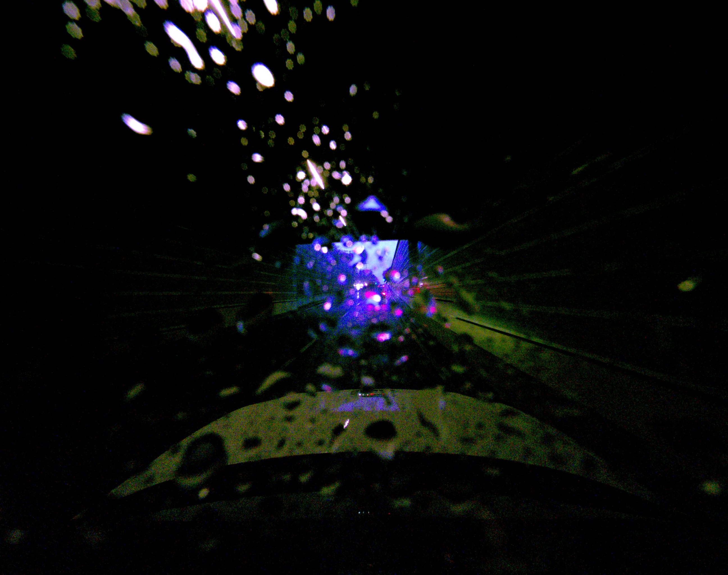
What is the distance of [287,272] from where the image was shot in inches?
701

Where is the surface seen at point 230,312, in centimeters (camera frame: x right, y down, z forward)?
(-560, 107, 1100)

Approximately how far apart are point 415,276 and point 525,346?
1282 centimetres

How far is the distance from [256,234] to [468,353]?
1152 cm

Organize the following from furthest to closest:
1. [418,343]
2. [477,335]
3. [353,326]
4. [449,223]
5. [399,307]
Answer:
[399,307] → [353,326] → [449,223] → [418,343] → [477,335]

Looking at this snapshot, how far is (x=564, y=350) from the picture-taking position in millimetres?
3648

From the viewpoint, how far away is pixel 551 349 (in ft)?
12.7

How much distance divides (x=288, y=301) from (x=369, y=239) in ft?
22.7

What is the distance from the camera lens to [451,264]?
9.09m

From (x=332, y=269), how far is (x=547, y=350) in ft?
105

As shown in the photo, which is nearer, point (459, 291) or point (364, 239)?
point (459, 291)

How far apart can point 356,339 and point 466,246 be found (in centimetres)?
404

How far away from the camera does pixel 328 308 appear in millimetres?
20084

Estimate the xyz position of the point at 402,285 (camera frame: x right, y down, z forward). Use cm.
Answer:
(326, 0, 2693)

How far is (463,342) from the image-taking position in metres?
7.21

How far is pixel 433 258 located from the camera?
11715mm

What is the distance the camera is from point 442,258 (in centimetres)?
1030

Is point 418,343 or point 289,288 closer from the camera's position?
point 418,343

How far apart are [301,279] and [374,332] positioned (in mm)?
13918

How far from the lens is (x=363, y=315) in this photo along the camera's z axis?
50.1 ft

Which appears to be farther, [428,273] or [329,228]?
[329,228]

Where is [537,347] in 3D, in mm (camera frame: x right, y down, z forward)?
(2618, 946, 4243)

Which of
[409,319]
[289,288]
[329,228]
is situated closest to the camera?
[409,319]
